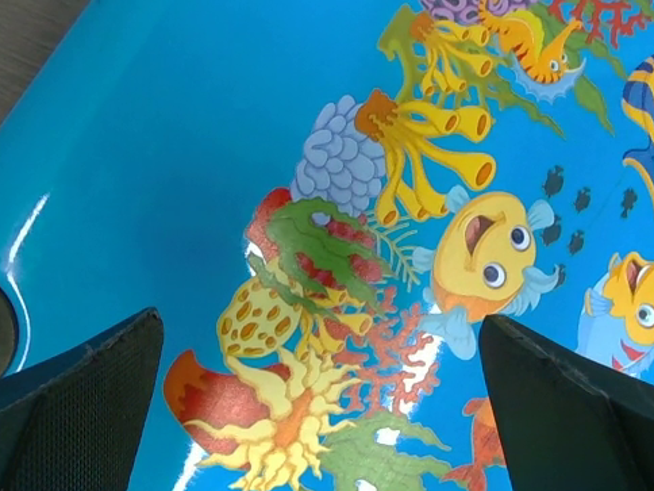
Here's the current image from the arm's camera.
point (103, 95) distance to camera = 0.144 metres
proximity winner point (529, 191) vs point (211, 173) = point (211, 173)
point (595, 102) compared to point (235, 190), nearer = point (235, 190)
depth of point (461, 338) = 0.180 metres
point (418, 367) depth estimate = 0.177 metres
